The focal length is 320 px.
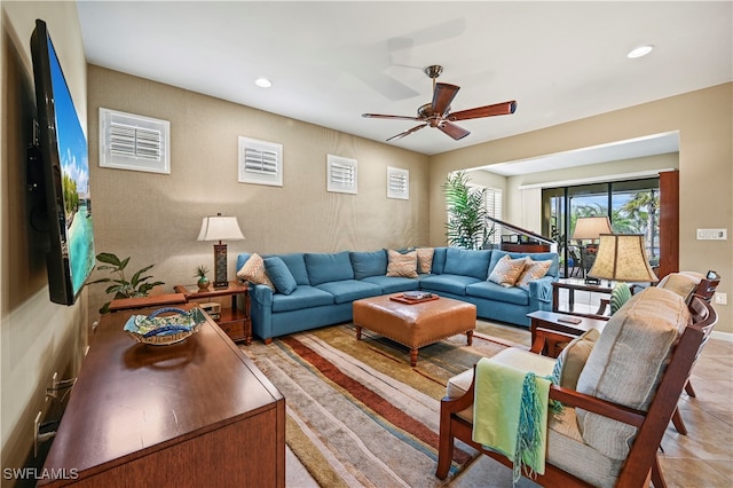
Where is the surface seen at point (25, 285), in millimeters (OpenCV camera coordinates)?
(-1061, 130, 990)

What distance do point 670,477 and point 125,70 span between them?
5.05 meters

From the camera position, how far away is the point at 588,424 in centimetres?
112

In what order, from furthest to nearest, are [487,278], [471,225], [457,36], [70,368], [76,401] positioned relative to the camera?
[471,225]
[487,278]
[457,36]
[70,368]
[76,401]

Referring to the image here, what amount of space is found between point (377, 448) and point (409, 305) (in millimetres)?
1579

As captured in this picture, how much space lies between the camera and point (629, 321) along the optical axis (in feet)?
3.36

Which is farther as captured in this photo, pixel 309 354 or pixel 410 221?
pixel 410 221

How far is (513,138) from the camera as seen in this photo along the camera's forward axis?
16.9 feet

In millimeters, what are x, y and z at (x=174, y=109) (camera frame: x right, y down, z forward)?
(-2103, -1475, 3482)

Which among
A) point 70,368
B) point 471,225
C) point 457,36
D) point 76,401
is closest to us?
point 76,401

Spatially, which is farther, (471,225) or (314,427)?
(471,225)

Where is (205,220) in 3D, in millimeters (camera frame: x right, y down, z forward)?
(-1717, -251, 3391)

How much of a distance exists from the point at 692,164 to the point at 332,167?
14.5 ft

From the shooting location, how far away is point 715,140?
3.46 metres

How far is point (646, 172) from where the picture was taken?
6172mm

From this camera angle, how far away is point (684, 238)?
369 centimetres

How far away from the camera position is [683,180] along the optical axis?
368 cm

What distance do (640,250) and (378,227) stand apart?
3.79 meters

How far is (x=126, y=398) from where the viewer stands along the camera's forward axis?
953 millimetres

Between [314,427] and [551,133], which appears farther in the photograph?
[551,133]

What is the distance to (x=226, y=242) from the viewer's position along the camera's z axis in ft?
12.7

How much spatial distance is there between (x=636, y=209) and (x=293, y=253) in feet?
23.5

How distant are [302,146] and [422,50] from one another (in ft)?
7.45
